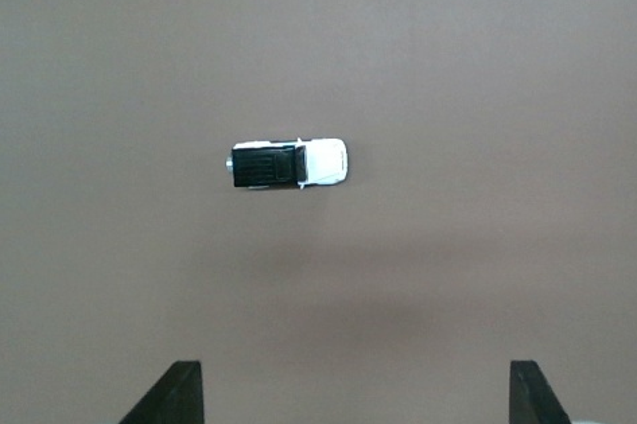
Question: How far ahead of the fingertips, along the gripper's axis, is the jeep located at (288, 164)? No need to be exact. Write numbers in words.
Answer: sixteen inches

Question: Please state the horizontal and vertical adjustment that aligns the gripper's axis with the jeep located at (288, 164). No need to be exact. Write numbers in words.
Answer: four inches left / one inch up

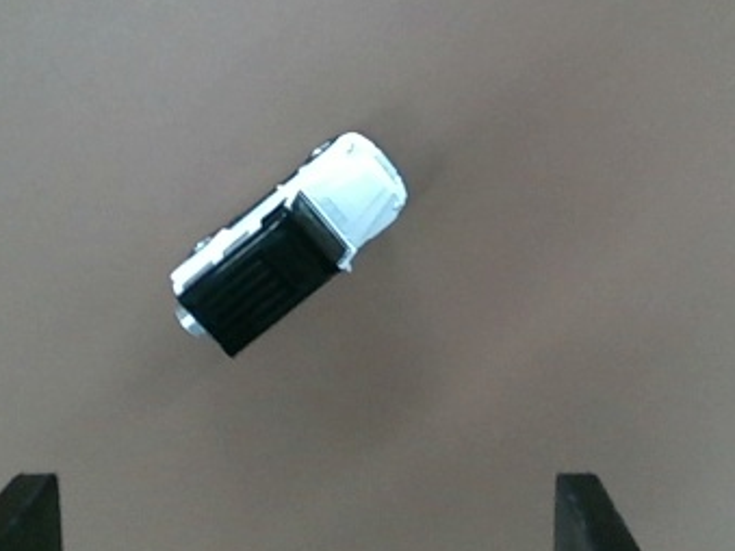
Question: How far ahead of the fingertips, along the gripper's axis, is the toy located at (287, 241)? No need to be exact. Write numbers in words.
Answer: ten inches

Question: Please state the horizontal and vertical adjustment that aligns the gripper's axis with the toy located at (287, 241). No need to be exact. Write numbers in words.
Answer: one inch left / zero inches up

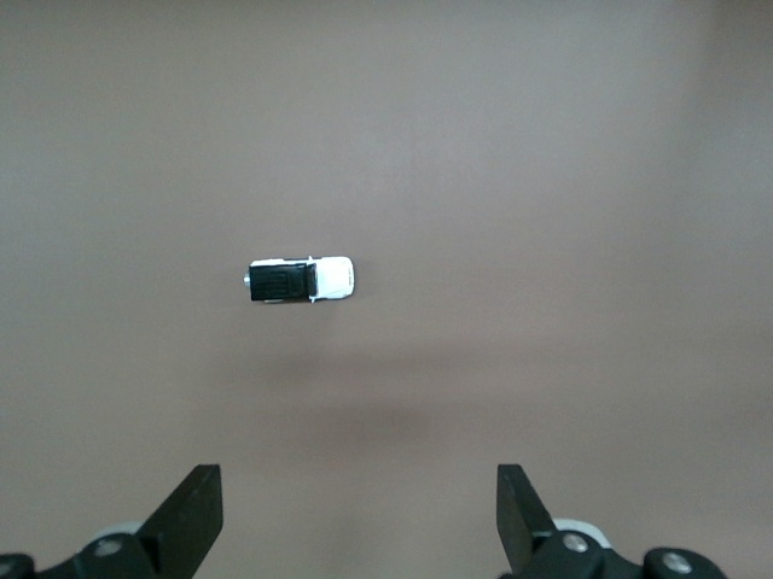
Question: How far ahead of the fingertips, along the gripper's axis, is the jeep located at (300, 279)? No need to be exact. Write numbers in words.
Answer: sixteen inches

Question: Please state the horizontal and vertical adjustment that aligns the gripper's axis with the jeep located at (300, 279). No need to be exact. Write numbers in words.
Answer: four inches left / two inches up

